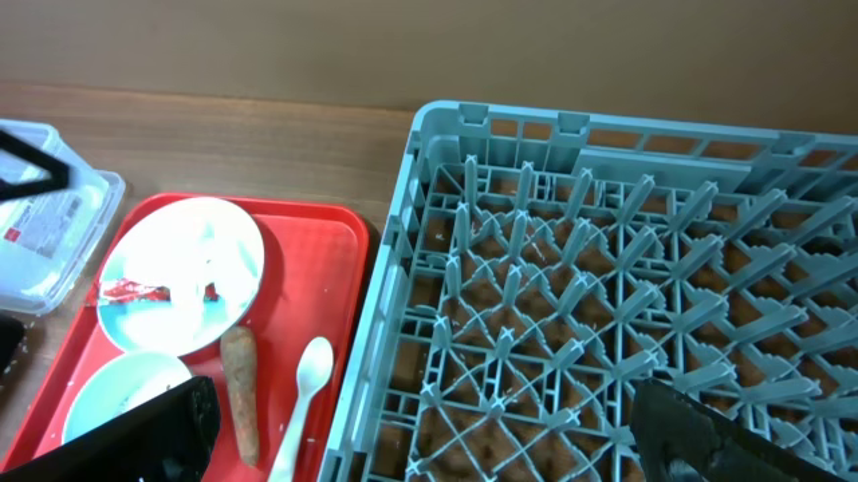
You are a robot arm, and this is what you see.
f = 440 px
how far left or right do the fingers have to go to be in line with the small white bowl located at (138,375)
Around 27.3 centimetres left.
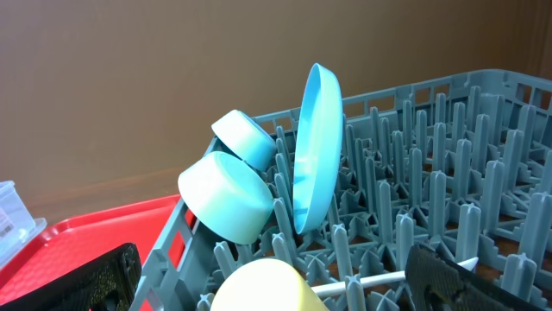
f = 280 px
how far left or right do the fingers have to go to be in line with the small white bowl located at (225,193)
Around 4.9 centimetres left.
